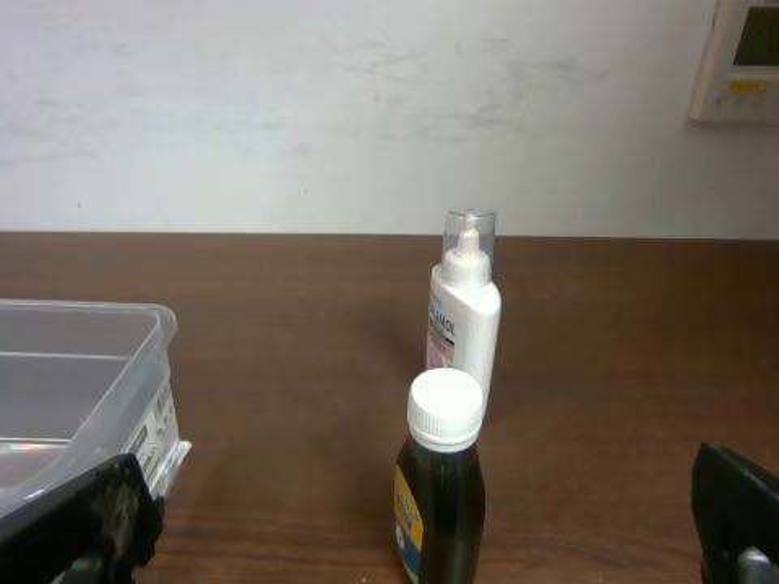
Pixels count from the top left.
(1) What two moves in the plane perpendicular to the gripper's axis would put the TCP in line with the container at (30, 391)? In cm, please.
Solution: It's 23.8 cm left and 12.7 cm down in the gripper's frame.
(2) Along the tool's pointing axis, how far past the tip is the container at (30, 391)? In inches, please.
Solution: That'd be 8.0 in.
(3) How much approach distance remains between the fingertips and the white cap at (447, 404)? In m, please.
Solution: Around 0.094 m forward.
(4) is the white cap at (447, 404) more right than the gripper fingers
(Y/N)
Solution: Y.
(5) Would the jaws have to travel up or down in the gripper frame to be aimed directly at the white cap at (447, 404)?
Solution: Go down.
